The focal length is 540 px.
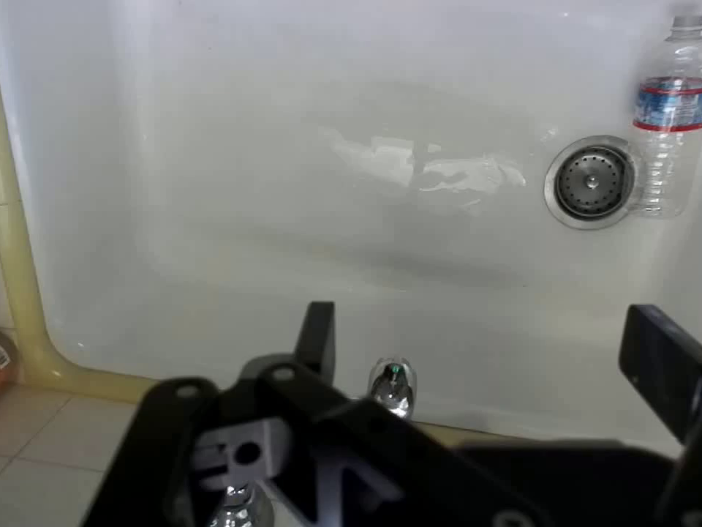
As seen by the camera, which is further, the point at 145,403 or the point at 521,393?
the point at 521,393

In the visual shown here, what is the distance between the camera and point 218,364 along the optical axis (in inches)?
23.73

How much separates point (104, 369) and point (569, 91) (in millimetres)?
597

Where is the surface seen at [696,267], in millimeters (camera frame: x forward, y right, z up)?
(606, 401, -5)

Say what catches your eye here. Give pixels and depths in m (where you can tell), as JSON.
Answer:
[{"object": "drain", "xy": [591, 184], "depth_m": 0.603}, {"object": "clear plastic bottle", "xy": [674, 106]}]

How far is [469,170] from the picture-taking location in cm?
61.7

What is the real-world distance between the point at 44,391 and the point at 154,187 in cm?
26.3

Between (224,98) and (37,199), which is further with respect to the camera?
(224,98)

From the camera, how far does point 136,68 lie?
0.613 m

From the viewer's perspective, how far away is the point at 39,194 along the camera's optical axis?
0.542 m

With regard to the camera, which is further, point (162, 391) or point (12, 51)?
point (12, 51)

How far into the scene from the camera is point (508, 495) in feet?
0.236

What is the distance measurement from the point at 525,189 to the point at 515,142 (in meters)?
0.058

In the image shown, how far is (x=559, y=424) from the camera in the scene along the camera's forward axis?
613 millimetres

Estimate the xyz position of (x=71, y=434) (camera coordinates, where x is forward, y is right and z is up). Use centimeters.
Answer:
(56.2, -28.5, -17.5)

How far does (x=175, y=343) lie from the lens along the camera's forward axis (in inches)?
24.61

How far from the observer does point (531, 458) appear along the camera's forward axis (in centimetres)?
9.1

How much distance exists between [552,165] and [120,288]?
0.537 meters
